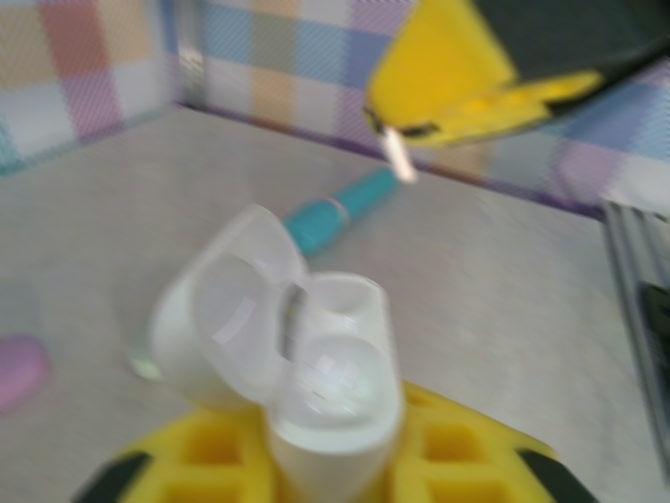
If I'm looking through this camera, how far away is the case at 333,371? From where the picture was taken, the case at 333,371 is about 0.070 meters away.
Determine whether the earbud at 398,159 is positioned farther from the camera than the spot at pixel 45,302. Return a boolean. false
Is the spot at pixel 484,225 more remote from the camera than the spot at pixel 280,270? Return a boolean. true
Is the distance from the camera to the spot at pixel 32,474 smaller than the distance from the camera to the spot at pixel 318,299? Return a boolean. false
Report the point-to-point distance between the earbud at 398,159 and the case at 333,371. The estimated distance from the case at 333,371 to the earbud at 398,159 is 0.085 meters.
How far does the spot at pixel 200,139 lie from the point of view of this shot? Relative to the camera, the spot at pixel 200,139 sits at a depth of 0.636 meters.
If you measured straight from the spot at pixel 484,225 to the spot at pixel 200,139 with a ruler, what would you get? The spot at pixel 200,139 lies at a distance from the spot at pixel 484,225 of about 0.436 meters.
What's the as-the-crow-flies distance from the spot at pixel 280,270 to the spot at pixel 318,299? The spot at pixel 280,270 and the spot at pixel 318,299 are 0.011 meters apart.
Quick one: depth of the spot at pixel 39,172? The estimated depth of the spot at pixel 39,172 from the camera is 0.509 meters.
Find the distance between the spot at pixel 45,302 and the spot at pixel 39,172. The distance of the spot at pixel 45,302 from the spot at pixel 39,172 is about 0.253 meters.
